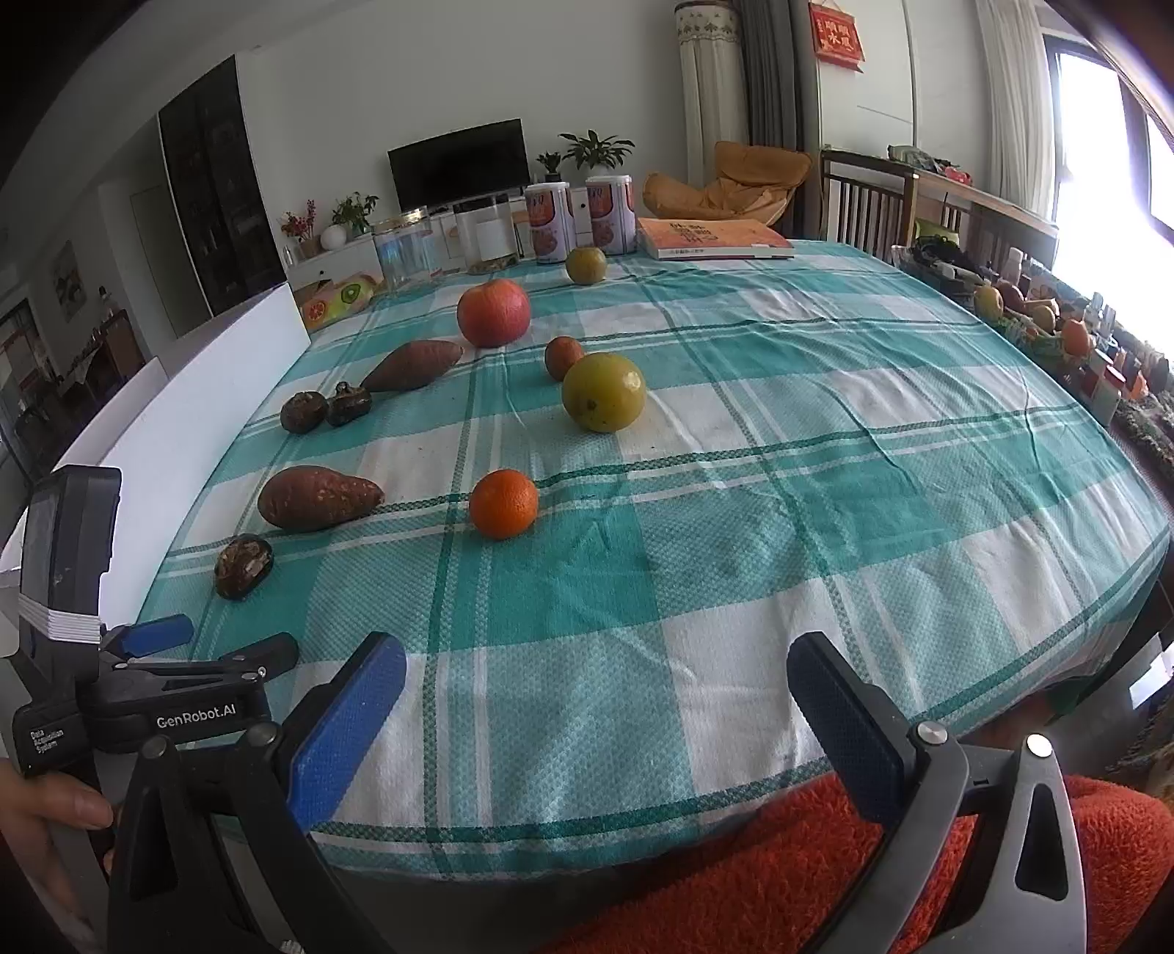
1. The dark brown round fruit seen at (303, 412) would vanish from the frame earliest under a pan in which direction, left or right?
Right
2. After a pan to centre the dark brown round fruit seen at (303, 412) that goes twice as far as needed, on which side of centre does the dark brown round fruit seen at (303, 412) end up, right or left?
Right
